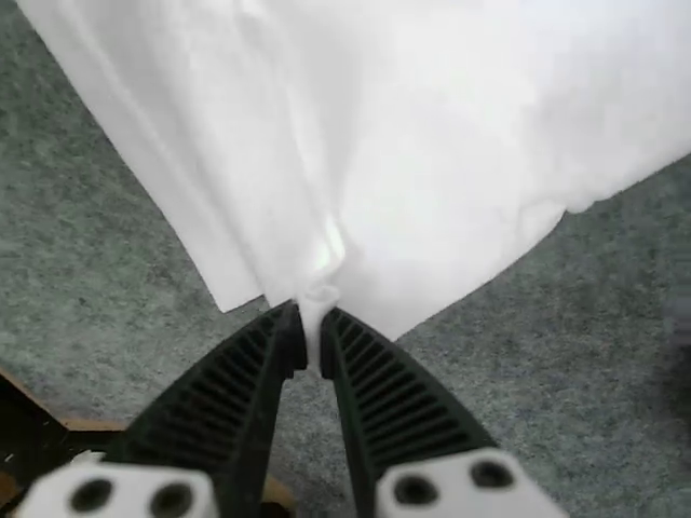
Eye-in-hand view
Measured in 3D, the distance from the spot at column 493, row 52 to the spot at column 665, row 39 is 1.7in.
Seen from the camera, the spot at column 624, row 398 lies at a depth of 7.3in.
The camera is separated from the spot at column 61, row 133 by 5.7in.
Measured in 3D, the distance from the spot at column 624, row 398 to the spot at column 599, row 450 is 1.1in.
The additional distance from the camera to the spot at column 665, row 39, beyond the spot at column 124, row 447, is 1.7in.
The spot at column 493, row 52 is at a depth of 5.1in.
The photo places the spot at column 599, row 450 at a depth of 7.8in.
